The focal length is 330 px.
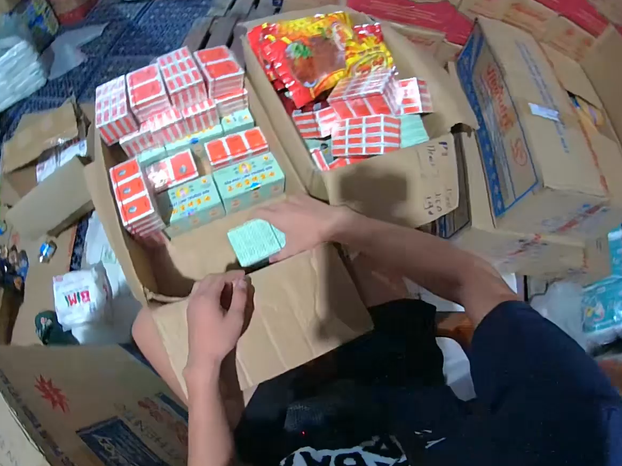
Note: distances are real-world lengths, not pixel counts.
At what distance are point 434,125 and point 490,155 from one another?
6.54 inches

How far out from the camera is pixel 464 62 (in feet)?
2.526

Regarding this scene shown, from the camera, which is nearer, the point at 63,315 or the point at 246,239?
the point at 246,239

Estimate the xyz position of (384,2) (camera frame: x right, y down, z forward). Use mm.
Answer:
(200, -582, 673)

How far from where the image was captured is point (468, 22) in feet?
2.422

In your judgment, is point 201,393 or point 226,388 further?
point 226,388

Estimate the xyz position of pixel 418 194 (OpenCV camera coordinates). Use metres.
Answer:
(0.198, -0.069, 0.578)

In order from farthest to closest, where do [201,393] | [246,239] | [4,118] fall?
[4,118] > [246,239] > [201,393]

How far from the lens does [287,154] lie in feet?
1.981

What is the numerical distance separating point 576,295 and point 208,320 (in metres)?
1.449

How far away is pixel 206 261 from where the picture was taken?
0.666 metres

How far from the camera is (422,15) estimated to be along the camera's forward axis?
0.715 m

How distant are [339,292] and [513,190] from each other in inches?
16.03

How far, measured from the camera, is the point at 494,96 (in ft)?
2.061

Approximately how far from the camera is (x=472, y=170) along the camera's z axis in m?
0.700

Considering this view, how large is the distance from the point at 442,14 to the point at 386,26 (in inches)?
7.74

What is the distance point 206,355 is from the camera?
393mm

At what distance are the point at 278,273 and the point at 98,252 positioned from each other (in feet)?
2.445

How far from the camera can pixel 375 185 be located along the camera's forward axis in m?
0.541

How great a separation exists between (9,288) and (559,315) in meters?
2.049

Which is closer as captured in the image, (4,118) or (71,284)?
(71,284)

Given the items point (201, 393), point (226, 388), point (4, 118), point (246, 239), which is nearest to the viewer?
point (201, 393)

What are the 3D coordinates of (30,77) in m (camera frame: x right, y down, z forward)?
(-1.419, -0.775, 1.071)
